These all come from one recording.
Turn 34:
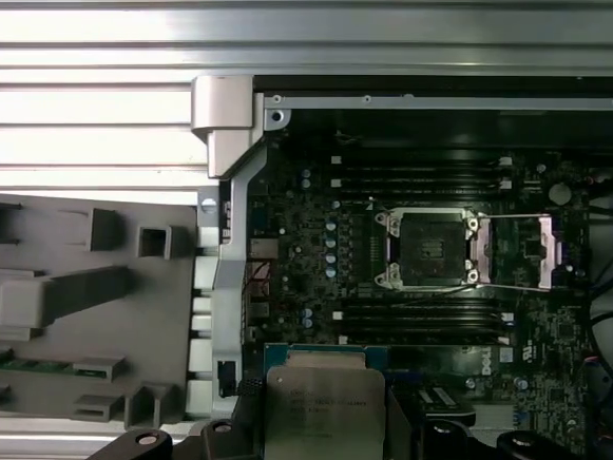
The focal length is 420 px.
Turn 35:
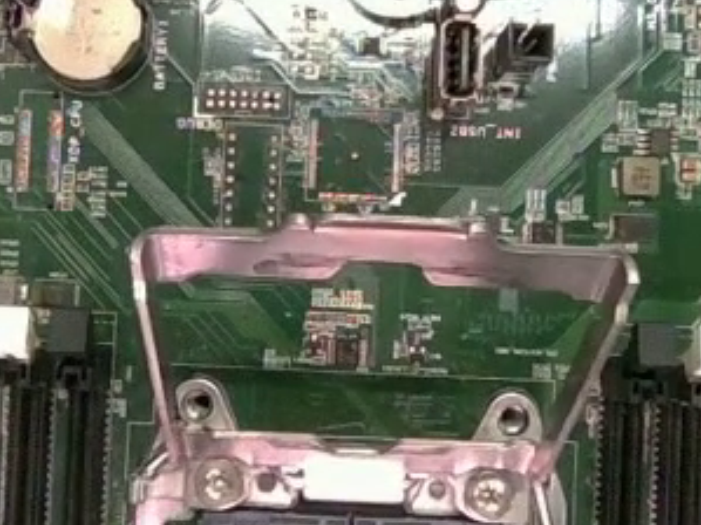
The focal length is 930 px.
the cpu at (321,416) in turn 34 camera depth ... 14.8 cm.
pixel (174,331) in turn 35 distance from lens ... 16.5 cm.
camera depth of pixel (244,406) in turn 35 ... 16.5 cm.
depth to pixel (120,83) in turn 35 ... 16.5 cm.
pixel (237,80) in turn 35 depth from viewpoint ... 16.8 cm.
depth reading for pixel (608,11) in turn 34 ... 40.1 cm.
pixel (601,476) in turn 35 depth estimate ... 16.6 cm.
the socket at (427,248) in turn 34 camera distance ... 37.7 cm.
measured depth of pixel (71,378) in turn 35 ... 15.3 cm.
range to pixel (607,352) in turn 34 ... 39.2 cm.
